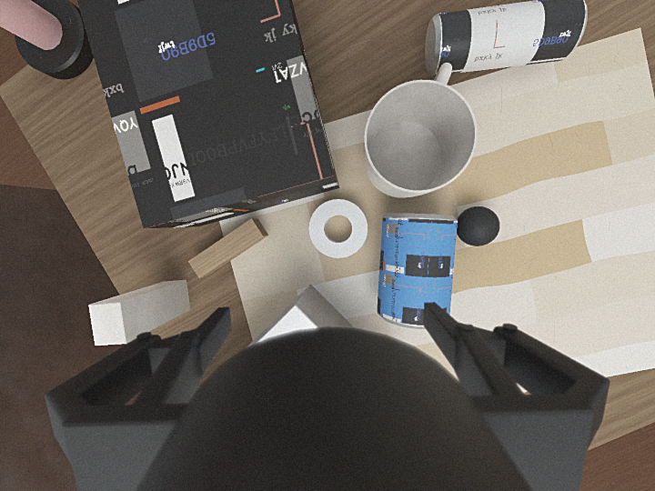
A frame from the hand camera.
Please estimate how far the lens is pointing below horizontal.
83°

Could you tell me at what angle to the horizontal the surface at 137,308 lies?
90°

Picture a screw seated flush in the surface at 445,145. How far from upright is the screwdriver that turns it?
87°

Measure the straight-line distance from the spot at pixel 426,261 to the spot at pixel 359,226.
3 inches

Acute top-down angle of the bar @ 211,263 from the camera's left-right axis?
33°

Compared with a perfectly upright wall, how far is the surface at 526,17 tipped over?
87°

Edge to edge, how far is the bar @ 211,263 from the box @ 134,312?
1 inch

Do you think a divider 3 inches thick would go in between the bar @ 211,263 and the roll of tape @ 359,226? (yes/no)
no

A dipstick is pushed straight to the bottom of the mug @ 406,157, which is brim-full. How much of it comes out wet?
4 inches

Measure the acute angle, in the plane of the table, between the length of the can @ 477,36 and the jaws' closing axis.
3°

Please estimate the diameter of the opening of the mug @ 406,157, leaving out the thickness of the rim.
3 inches

